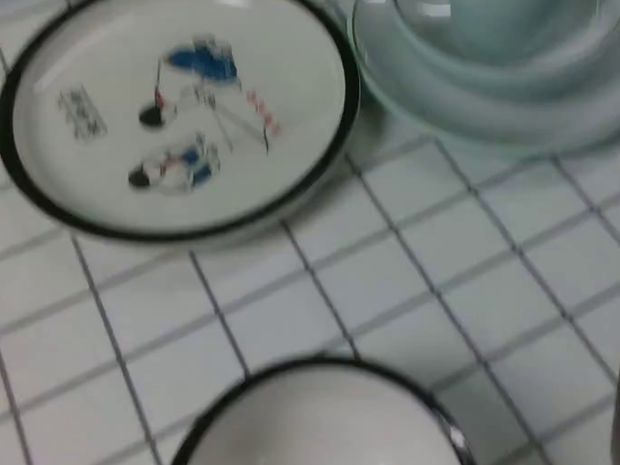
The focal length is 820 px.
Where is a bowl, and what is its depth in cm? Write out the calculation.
Location: (324, 438)
Endpoints: (187, 434), (463, 434)
Apparent size = 463 - 187 = 276 px
True size ~ 10.1 cm
Depth = focal length * true size / apparent size = 820 * 10.1 / 276 = 30.0 cm
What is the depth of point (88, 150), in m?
0.436
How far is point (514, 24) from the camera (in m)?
0.440
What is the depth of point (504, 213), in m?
0.423
